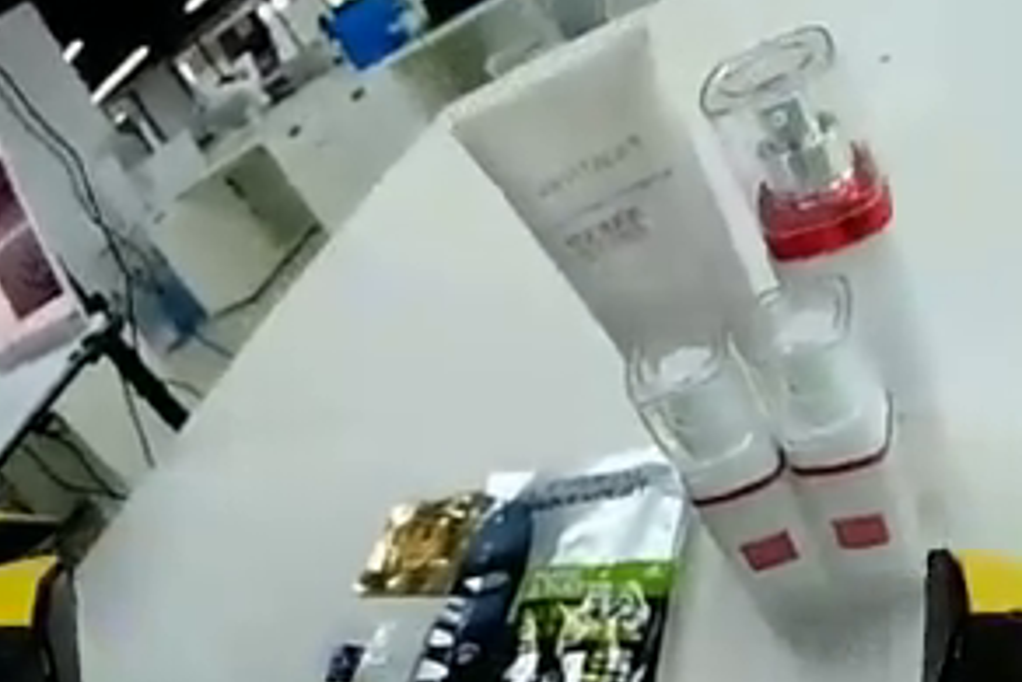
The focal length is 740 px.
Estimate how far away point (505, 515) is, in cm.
34.6
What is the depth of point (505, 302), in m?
0.551
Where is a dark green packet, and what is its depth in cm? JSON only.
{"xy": [540, 669], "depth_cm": 25.4}
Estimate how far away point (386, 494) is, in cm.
42.5
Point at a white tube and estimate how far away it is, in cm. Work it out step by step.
Position in the image: (586, 152)
Edge pixels: (538, 240), (703, 172)
Size in the image = √((703 - 538)² + (240 - 172)²) = 178 px
Physical size ≈ 5.2 cm
Depth = focal length × physical size / size in the image = 740 × 5.2 / 178 = 21.6 cm
